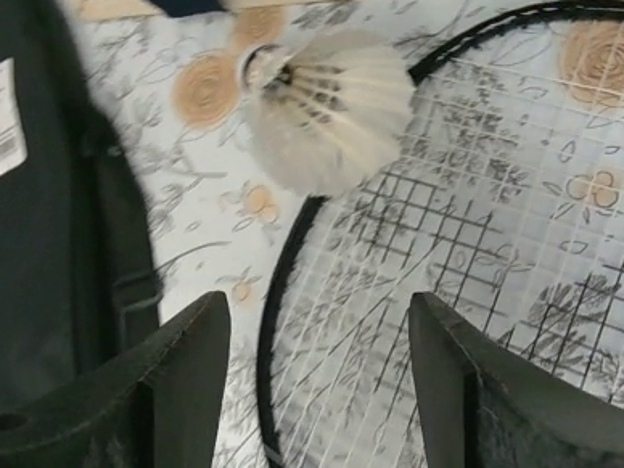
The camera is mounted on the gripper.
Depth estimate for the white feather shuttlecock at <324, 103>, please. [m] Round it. In camera coordinates, the white feather shuttlecock at <324, 103> has a depth of 0.26 m.
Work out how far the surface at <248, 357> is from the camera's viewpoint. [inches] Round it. Along the camera's viewing axis, the surface at <248, 357> is 11 in out.
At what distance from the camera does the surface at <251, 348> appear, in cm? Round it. The z-distance from the camera to the surface at <251, 348> is 28 cm.
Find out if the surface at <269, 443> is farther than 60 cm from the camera no
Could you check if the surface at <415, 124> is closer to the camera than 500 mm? yes
